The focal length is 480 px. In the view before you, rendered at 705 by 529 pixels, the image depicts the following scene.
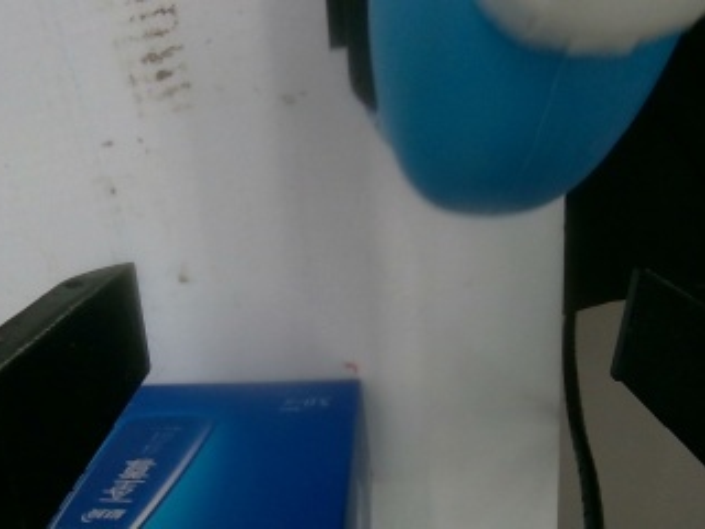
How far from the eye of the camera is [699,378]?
7.7cm

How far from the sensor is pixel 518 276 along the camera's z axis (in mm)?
317

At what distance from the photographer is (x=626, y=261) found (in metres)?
0.422

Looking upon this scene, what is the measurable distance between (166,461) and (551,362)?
258 millimetres

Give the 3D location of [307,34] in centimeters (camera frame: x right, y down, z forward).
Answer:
(-2.7, -13.6, 28.0)

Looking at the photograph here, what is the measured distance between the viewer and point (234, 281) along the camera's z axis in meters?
0.332

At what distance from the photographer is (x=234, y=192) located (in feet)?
1.027

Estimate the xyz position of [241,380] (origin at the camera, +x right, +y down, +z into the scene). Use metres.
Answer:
(-0.084, 0.087, 0.357)

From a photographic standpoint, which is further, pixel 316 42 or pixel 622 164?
pixel 622 164

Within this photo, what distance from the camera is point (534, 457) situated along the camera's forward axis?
14.17 inches

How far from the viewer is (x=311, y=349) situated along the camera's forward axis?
34.4 cm

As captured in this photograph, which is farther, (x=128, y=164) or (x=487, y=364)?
(x=487, y=364)

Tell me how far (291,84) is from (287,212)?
0.079 m

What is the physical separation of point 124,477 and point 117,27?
0.268 metres

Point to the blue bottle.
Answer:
(512, 109)

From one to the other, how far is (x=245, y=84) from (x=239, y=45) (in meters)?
0.023

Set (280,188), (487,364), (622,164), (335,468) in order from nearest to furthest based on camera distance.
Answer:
1. (335,468)
2. (280,188)
3. (487,364)
4. (622,164)

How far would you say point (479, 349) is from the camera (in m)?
0.335
